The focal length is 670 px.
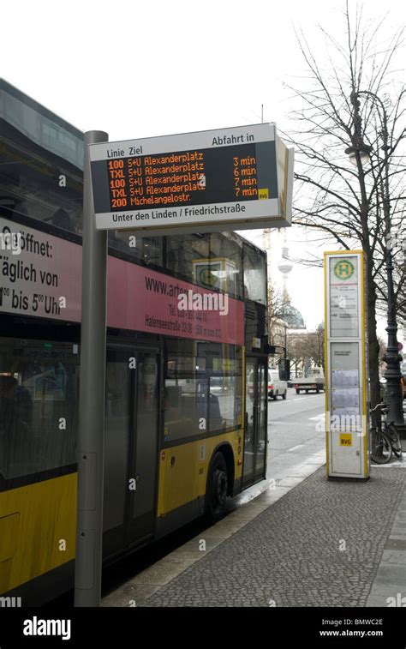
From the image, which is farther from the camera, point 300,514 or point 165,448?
point 300,514

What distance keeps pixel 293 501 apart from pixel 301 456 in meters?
5.98

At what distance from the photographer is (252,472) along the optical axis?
9.77 metres

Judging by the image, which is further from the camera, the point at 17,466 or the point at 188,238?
the point at 188,238

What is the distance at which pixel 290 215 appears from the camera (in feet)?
12.7

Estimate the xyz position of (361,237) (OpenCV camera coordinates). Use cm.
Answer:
(320, -176, 1345)

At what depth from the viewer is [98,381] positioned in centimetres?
373

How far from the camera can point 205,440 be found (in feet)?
25.5

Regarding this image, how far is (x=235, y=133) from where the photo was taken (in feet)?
12.6

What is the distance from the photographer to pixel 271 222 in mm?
3805

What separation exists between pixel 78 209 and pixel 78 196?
3.8 inches

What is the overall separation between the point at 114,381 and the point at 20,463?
4.94 feet

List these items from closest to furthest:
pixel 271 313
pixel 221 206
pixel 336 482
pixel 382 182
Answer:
pixel 221 206, pixel 336 482, pixel 382 182, pixel 271 313

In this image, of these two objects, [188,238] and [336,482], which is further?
[336,482]

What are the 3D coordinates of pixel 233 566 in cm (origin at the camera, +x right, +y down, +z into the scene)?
(27, 215, 594)

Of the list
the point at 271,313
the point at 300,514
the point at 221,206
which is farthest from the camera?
the point at 271,313

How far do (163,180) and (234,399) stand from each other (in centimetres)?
533

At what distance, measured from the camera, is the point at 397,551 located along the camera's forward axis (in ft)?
20.8

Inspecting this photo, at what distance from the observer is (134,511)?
6.01m

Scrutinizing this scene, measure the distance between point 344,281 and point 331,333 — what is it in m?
0.88

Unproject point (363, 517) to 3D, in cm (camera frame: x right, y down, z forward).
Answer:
(190, 228, 791)

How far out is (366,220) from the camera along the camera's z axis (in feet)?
42.7

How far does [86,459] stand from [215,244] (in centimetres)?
465
